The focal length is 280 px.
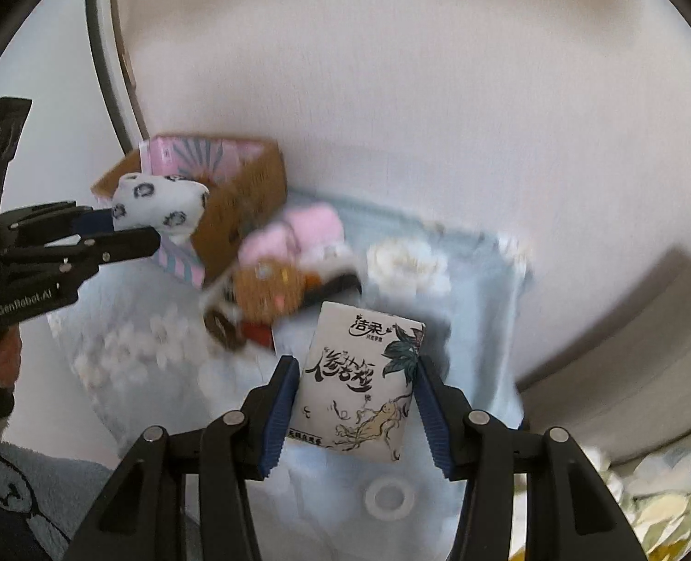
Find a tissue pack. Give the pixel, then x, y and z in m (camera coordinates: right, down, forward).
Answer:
[361,382], at (0.006, 0.039, 0.102)

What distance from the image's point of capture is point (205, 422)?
218 mm

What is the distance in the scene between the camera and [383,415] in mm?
97

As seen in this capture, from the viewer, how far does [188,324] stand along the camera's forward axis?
0.940 ft

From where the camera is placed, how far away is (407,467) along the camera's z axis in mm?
192

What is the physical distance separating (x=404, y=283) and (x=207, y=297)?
23.0 cm

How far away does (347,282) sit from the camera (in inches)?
9.53

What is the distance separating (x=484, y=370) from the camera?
231 mm

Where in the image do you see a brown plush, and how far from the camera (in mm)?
[266,295], 238 mm

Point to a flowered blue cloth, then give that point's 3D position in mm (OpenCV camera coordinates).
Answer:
(137,345), at (-255, 78, 272)

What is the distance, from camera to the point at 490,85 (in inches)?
7.47

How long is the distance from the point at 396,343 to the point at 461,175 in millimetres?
239

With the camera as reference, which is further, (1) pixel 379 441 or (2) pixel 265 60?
(2) pixel 265 60

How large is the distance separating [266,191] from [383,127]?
0.17m

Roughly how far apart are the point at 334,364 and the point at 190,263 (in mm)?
265

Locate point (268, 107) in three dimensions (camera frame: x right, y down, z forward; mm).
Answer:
(-103, -231, 316)

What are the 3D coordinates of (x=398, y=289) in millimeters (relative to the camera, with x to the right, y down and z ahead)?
(58, 10, 310)

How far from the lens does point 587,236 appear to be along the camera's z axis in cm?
23.0

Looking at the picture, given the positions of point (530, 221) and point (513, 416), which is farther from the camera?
point (530, 221)

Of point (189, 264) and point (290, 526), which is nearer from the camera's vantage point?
point (290, 526)
